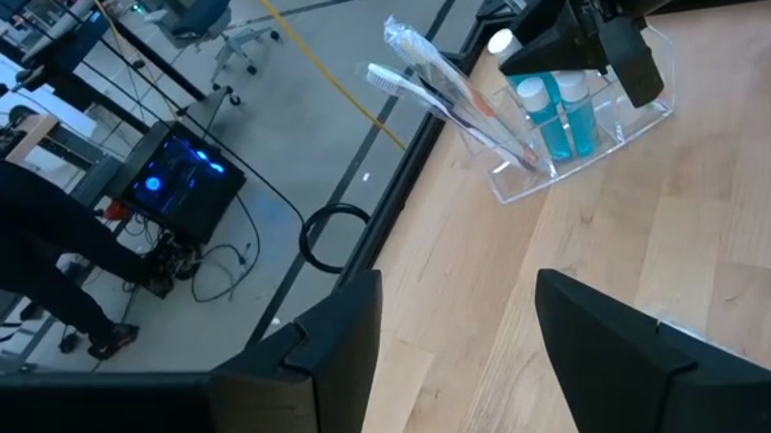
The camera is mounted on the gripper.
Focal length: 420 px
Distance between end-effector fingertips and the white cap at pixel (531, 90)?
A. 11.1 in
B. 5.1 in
A. 11.1 in
